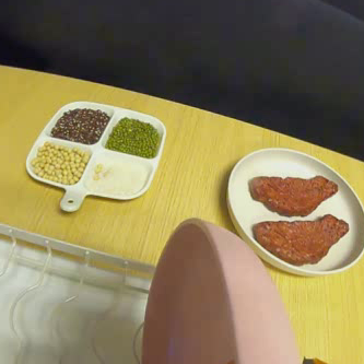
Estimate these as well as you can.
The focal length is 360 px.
Pixel (259,292) appears at a camera distance of 12.2 centimetres.
Seen from the camera, pixel (230,195) lies at a depth of 42.7 centimetres.
Seen from the camera, of pixel (324,106) and pixel (73,186) the further one is pixel (324,106).
The front-to-back separation from pixel (123,241) back to pixel (104,12) is 13.1 centimetres.
